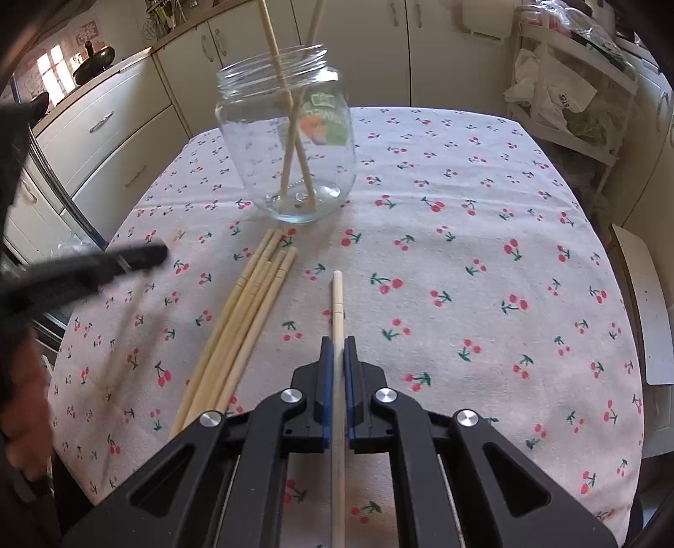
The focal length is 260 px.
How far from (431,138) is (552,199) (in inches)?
5.44

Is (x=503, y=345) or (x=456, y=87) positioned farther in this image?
(x=456, y=87)

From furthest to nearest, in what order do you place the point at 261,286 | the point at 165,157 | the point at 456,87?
the point at 165,157 > the point at 456,87 > the point at 261,286

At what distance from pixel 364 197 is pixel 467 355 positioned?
0.448 ft

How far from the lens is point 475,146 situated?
21.7cm

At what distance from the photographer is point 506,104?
578 mm

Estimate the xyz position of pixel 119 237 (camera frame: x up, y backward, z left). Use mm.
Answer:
(53, -225, 265)

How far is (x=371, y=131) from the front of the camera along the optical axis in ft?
0.83

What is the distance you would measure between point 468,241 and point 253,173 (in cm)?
14.7

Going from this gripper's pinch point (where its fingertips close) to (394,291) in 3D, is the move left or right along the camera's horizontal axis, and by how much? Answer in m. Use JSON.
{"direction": "right", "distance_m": 0.030}

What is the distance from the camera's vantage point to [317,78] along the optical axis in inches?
4.20

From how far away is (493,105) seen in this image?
0.61 meters

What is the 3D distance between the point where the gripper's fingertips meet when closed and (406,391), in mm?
38

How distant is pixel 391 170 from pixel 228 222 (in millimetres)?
148

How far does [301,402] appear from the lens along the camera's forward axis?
7.1cm

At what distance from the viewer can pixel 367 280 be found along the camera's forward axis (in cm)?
15.3

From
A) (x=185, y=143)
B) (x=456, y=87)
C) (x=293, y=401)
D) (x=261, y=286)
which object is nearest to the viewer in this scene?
(x=293, y=401)

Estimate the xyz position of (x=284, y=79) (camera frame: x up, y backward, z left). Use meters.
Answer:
(0.103, -0.099, 0.028)

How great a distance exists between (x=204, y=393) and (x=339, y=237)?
0.429ft

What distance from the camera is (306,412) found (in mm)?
70

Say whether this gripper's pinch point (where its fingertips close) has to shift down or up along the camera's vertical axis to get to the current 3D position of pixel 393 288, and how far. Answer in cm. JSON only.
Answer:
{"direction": "up", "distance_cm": 3.3}

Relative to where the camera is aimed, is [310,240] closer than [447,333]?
No

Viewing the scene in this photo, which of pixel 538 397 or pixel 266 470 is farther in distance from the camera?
pixel 538 397

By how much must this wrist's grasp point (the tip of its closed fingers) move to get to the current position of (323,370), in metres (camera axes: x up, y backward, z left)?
(0.005, 0.040, 0.007)

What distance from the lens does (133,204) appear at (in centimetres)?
88.1

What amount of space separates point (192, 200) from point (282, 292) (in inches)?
6.70

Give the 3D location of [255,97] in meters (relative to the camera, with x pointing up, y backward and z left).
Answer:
(0.097, -0.105, 0.044)
